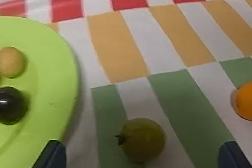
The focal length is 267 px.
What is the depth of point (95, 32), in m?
0.267
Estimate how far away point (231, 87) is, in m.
0.216
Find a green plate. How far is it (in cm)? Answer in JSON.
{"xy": [41, 59], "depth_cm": 21.4}
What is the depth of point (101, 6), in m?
0.299
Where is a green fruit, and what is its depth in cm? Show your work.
Location: (143, 140)
Opposite edges: (121, 150), (162, 128)
Apparent span = √((162 − 121)² + (150 − 128)²) = 47 px
Real span ≈ 2.8 cm
Depth = focal length × real span / apparent span = 267 × 2.8 / 47 = 15.9 cm
